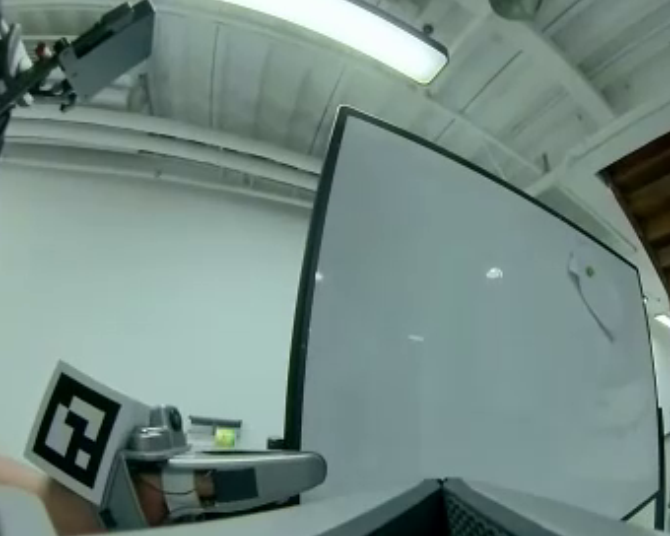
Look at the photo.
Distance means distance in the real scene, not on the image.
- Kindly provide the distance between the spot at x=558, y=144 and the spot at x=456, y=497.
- 7.6 ft.
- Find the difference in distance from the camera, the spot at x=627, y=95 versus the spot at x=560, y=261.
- 1.5 ft.
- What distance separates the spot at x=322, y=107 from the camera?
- 6.3 ft.
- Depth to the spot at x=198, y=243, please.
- 7.5 ft.
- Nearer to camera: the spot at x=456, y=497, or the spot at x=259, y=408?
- The spot at x=456, y=497.
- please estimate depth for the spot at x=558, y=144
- 5.4 ft.
